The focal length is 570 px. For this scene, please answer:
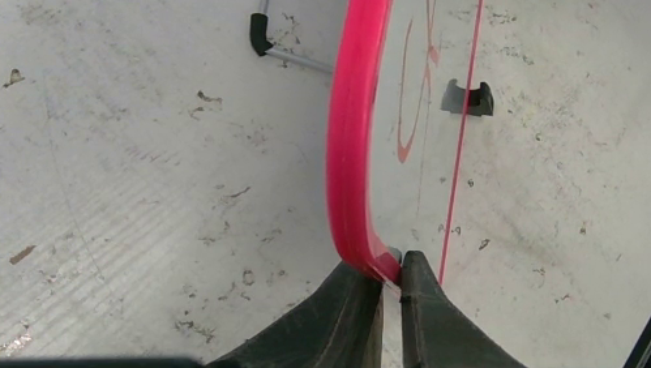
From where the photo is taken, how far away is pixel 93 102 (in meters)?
0.326

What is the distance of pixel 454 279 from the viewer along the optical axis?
377 millimetres

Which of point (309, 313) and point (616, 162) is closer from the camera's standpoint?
point (309, 313)

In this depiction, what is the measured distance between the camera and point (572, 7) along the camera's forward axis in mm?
466

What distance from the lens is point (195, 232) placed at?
329mm

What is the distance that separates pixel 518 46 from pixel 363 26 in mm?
396

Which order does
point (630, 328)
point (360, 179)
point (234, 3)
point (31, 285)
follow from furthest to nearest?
point (630, 328)
point (234, 3)
point (31, 285)
point (360, 179)

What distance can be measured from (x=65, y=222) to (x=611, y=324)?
0.383 meters

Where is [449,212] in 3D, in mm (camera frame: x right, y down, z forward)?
(87, 19, 385)

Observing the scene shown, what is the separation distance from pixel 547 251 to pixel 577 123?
11.4 centimetres

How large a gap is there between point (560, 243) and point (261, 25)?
26.7cm

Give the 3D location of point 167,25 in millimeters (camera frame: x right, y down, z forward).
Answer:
(-90, -92, 347)

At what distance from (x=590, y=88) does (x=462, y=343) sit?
1.440 ft

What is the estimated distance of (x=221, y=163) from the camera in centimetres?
34.1

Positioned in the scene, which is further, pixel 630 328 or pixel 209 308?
pixel 630 328

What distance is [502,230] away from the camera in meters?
0.398

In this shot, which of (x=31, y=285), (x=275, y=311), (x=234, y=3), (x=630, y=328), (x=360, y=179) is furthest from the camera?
(x=630, y=328)

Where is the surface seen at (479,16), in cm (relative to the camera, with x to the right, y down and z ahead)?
(12.0, -13.0, 42.7)

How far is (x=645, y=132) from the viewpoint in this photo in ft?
1.534

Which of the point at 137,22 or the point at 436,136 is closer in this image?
the point at 137,22

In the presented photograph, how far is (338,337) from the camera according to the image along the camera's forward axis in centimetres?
8.8

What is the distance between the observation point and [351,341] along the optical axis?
0.286 feet

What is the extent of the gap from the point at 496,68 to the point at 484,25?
3.5 cm
